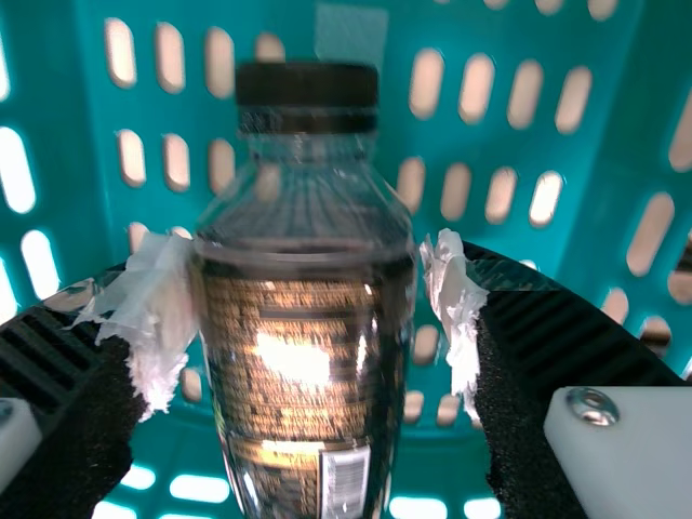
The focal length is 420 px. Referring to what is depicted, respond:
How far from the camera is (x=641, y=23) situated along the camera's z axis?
5.53 inches

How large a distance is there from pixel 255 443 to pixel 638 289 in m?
0.143

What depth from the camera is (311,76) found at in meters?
0.097

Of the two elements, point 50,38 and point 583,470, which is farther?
point 50,38

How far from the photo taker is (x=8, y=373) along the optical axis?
0.079 metres

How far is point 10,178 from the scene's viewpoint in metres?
0.136

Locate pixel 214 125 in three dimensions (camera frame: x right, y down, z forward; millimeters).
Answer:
(-49, -47, 157)

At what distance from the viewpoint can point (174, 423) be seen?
21.1 centimetres

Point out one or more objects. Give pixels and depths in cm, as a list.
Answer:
- coffee bottle (303, 368): 10.5 cm

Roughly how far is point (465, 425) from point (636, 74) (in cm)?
17.1

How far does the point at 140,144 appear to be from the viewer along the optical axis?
16.1 cm

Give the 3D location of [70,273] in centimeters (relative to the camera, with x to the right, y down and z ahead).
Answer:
(-10.9, 0.8, 16.5)

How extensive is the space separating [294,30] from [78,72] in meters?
0.078

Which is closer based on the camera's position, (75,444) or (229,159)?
(75,444)

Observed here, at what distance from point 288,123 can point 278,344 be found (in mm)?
53

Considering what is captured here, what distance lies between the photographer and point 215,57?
147 mm

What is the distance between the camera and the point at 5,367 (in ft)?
0.262

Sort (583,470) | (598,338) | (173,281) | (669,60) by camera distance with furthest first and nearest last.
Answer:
(669,60), (173,281), (598,338), (583,470)
